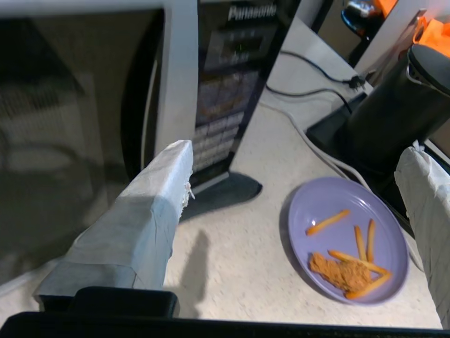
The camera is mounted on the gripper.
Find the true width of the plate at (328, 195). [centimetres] 19.1 cm
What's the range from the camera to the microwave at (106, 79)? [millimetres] 175 mm
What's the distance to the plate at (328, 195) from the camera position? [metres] 0.473 m
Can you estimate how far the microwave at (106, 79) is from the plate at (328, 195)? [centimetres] 36.6 cm
